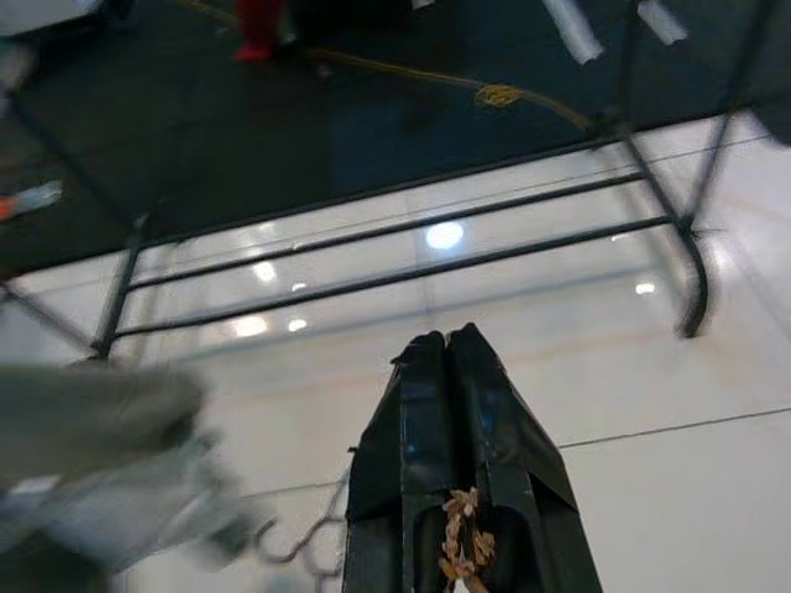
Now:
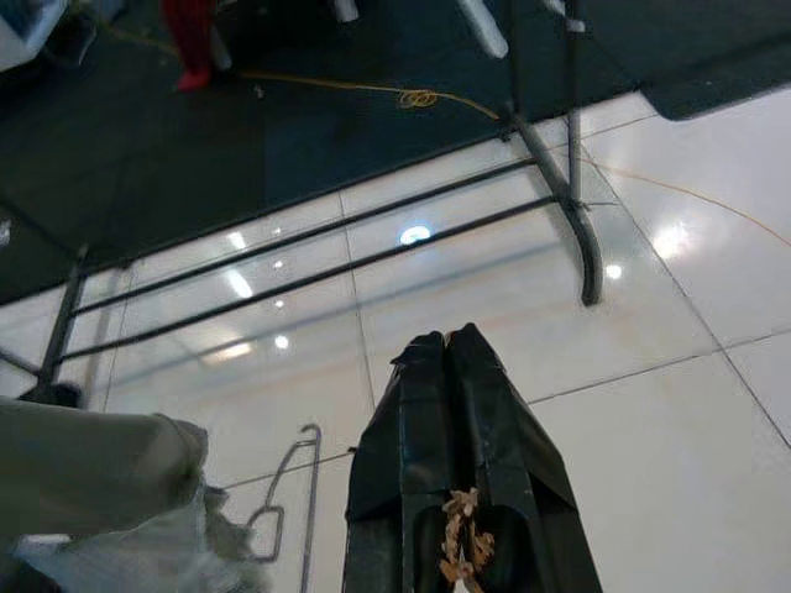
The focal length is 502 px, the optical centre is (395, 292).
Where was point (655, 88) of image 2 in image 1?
[766, 107]
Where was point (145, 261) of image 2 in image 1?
[201, 241]
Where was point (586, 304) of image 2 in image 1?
[685, 336]
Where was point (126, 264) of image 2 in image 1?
[182, 242]
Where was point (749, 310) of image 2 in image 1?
out of view
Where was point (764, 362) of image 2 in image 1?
out of view
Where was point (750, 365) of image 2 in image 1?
out of view
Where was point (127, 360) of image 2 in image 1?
[178, 344]
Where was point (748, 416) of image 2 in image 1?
out of view
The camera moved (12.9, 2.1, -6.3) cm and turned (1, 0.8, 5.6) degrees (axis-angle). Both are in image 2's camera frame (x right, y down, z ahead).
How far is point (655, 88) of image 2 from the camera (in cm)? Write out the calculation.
In image 1: (766, 107)
Lens distortion: small
Corrected for the turn = (766, 107) rotated by (-1, -0.8, -5.6) degrees = (734, 84)
Disparity in x = 734 − 655 = 79 px
Pixels from centre = 734 − 395 = 339 px
Depth = (focal length × move right − pixels from centre × move ahead) / disparity = (502 × 12.9 − 339 × (-6.3)) / 79 = (6475.8 − (-2135.7)) / 79 = 8611.5 / 79 = 109.0 cm
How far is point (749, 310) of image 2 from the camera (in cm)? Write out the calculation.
In image 1: out of view, so can't triangulate
Depth by eye ≈ 78.7 cm
